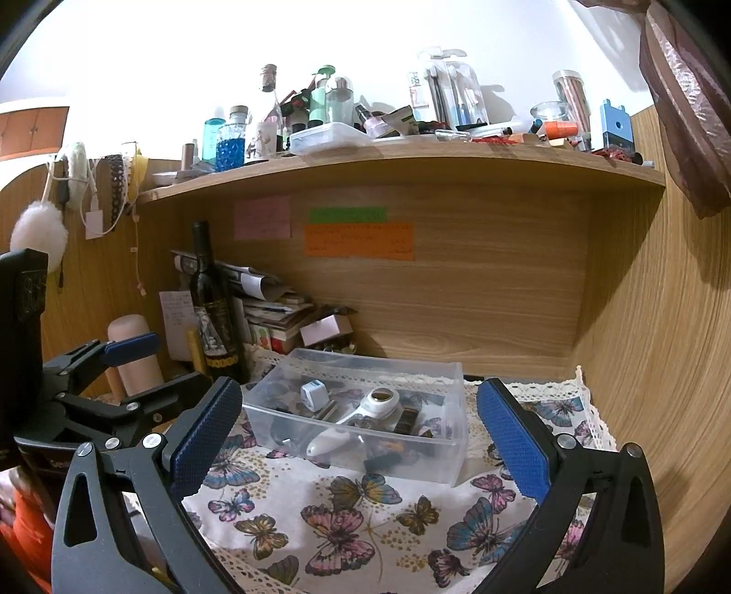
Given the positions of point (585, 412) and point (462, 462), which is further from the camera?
point (585, 412)

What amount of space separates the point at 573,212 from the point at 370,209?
35.5cm

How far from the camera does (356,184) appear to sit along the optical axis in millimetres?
436

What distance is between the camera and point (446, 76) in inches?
12.53

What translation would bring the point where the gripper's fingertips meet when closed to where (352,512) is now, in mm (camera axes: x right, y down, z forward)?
(-6, 176, 101)

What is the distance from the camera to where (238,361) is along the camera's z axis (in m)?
0.45

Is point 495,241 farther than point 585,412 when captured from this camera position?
Yes

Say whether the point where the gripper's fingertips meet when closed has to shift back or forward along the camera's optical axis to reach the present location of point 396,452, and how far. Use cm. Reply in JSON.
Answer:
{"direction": "forward", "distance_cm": 12.9}

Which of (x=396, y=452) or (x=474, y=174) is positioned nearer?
(x=396, y=452)

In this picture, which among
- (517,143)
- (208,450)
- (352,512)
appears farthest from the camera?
(352,512)

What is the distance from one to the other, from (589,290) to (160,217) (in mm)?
792

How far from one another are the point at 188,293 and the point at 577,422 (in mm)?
697

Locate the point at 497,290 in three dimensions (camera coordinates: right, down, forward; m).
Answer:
(0.235, -0.022, 0.437)

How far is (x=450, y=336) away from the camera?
1.599ft

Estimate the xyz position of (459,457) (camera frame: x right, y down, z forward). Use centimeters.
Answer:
(10.2, 15.3, 23.8)

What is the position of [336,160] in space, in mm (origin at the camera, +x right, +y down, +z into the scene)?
(-21, -140, 251)

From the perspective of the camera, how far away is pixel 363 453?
271 mm

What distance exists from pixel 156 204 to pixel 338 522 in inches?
22.51

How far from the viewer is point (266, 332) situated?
1.549 feet

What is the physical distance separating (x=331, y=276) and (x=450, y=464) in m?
0.39

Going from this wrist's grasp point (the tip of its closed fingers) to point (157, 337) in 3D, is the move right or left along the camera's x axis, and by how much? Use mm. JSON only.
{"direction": "left", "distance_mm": 169}

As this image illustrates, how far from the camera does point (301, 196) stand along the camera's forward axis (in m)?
0.50

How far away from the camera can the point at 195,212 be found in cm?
52.5

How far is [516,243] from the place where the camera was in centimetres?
40.2

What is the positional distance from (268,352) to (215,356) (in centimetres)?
9.6

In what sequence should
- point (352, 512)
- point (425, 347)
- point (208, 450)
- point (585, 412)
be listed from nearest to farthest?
point (208, 450)
point (352, 512)
point (585, 412)
point (425, 347)

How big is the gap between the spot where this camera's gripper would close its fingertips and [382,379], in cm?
34.4
